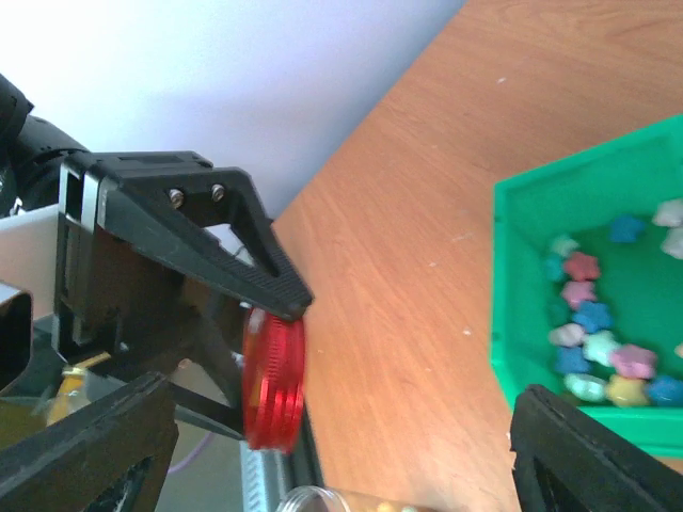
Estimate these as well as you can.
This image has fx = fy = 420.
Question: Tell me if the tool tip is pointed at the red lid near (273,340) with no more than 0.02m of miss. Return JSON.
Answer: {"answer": false}

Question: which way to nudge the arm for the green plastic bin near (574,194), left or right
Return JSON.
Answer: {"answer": "right"}

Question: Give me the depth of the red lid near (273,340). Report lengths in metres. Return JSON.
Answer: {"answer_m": 0.143}

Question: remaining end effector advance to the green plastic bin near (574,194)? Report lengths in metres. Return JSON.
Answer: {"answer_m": 0.219}

